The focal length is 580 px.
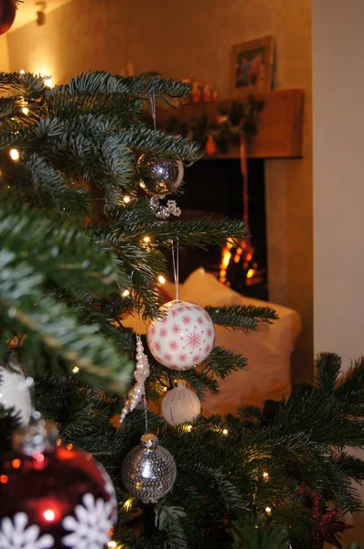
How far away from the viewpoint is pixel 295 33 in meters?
2.72

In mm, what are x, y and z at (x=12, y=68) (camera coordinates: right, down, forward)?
(-1518, -1846, 5156)

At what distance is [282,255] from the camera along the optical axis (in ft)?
9.95

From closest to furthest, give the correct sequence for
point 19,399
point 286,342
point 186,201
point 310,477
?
1. point 19,399
2. point 310,477
3. point 286,342
4. point 186,201

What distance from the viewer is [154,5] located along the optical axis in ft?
11.6

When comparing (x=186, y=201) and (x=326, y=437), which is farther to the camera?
(x=186, y=201)

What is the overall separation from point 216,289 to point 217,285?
0.05 metres

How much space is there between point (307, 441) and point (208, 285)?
1.74 meters

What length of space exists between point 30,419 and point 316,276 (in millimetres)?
817

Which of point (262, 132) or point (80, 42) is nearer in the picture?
point (262, 132)

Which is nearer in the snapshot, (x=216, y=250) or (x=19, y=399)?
(x=19, y=399)

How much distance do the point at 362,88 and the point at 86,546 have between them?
0.92 m

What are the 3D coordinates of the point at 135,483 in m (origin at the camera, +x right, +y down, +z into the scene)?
(-0.05, 0.21, 0.57)

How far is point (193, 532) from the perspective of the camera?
574mm

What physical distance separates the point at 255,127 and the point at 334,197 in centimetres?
188

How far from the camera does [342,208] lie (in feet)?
3.52

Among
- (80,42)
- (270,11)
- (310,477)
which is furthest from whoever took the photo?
(80,42)

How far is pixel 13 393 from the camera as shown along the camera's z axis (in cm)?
40

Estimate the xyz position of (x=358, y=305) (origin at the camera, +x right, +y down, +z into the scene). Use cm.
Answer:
(33, 6, 108)

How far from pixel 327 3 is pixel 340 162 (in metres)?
0.28

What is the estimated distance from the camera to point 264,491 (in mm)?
594

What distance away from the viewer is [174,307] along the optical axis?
2.43ft

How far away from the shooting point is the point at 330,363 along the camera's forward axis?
0.86 metres
